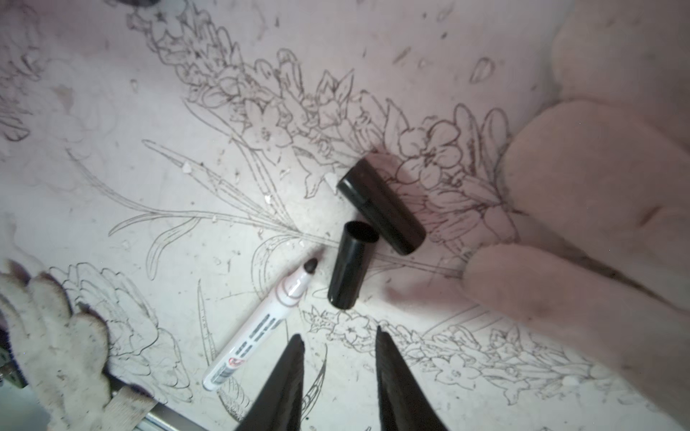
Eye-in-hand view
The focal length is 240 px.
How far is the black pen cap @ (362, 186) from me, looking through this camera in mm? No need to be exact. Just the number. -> 81
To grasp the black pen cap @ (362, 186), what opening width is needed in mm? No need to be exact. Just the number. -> 13
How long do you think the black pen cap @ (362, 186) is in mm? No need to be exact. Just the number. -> 34
